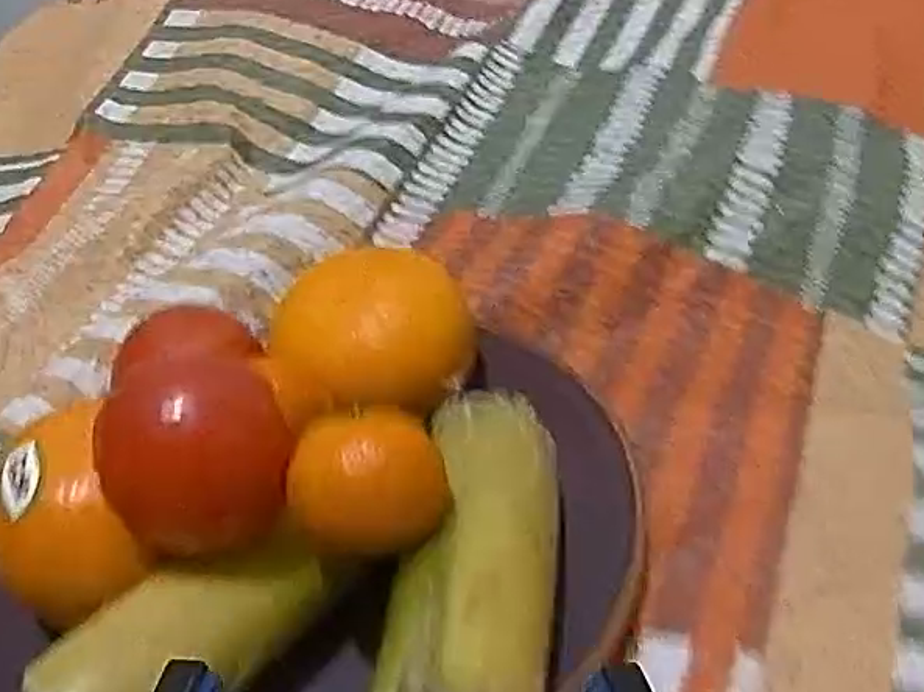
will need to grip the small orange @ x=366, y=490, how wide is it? Approximately 3.3 centimetres
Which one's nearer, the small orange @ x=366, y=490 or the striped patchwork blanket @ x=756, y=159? The small orange
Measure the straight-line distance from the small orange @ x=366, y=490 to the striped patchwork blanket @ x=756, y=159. Approximately 25.7 centimetres
